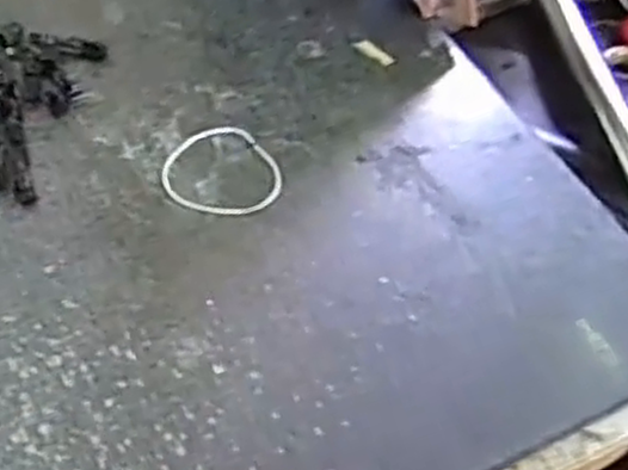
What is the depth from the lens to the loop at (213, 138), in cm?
42.4
